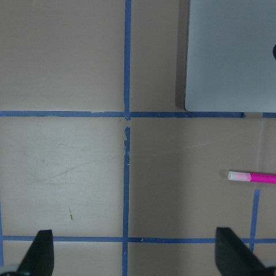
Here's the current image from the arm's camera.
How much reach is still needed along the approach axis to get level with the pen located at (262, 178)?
30.7 centimeters

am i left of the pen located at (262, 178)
Yep

